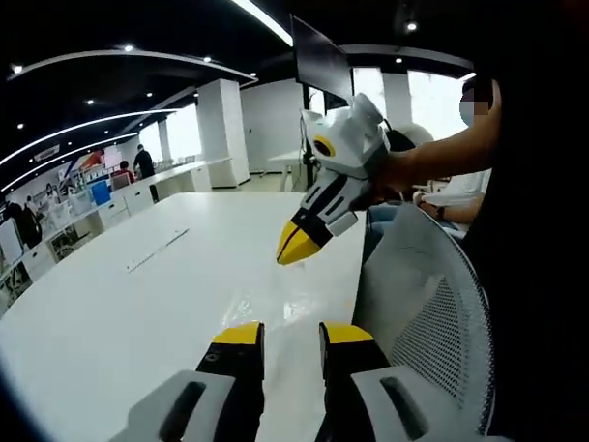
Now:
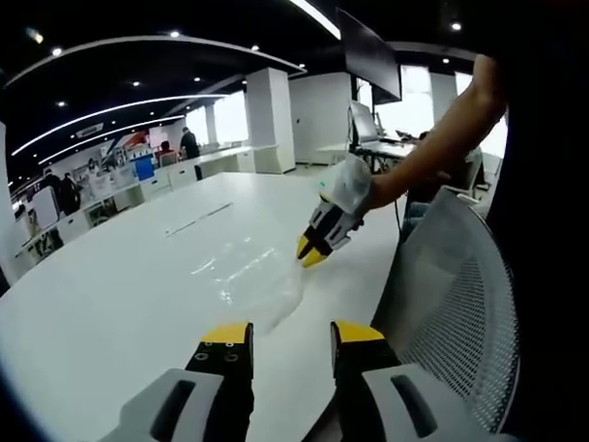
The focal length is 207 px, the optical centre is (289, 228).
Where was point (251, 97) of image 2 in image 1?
[203, 109]
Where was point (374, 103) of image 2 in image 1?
[327, 109]
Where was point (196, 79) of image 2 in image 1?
[149, 95]
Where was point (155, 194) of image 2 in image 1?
[113, 220]
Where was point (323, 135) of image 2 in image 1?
[276, 144]
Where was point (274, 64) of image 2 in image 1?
[225, 74]
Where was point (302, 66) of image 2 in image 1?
[253, 75]
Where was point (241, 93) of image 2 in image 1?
[193, 106]
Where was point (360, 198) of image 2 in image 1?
moved
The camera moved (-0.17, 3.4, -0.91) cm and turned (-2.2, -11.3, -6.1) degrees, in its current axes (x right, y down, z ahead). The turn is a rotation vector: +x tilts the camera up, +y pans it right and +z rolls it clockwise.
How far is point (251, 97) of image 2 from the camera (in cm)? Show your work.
In image 1: (203, 109)
Lens distortion: too large to triangulate
Depth by eye ≈ 396.4 cm
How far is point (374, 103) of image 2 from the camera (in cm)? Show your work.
In image 1: (327, 109)
Lens distortion: too large to triangulate
Depth by eye ≈ 154.8 cm
